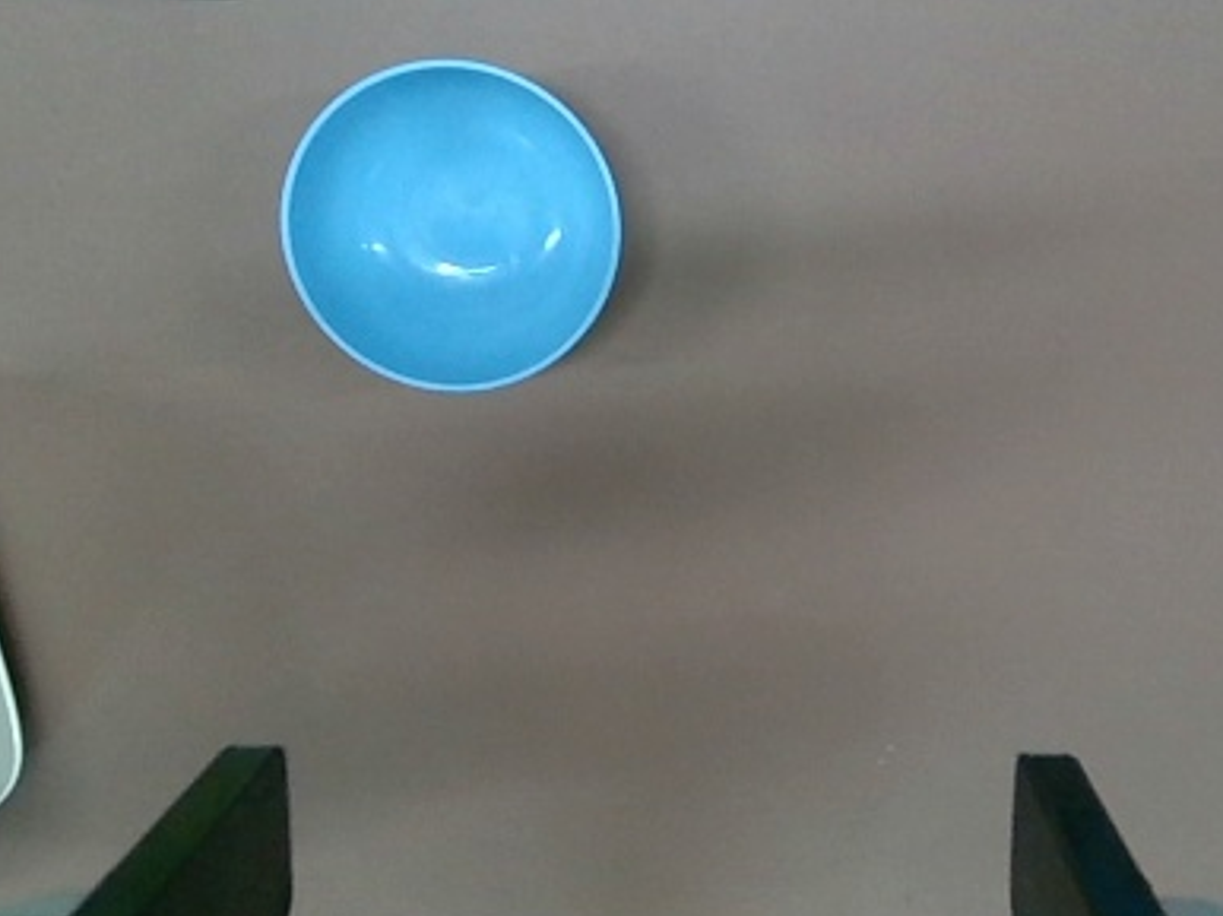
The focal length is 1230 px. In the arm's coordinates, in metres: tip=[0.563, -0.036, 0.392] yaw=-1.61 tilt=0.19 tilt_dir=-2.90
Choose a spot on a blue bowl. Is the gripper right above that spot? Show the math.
Blue bowl: pixel (448, 191)
Going straight down, the gripper lands at: (664, 220)
Gap right in the picture ≈ -0.090 m
Gap up in the picture ≈ 0.019 m
Picture right, in the arm's axes = (cos(yaw), sin(yaw)) = (cos(-1.61), sin(-1.61)) = (-0.039, -0.999)
Picture up, in the arm's axes = (-sin(yaw), cos(yaw)) = (0.999, -0.039)
Move = gap right × picture right + gap up × picture up = -0.090 × (-0.039, -0.999) + 0.019 × (0.999, -0.039) = (0.022, 0.089) m
Target = tip + move = (0.563, -0.036) + (0.022, 0.089) = (0.585, 0.053) m
Length of the move = √(0.022² + 0.089²) = 0.092 m
Lined up (within 0.02 m)? 0.092 ≥ 0.02, so no
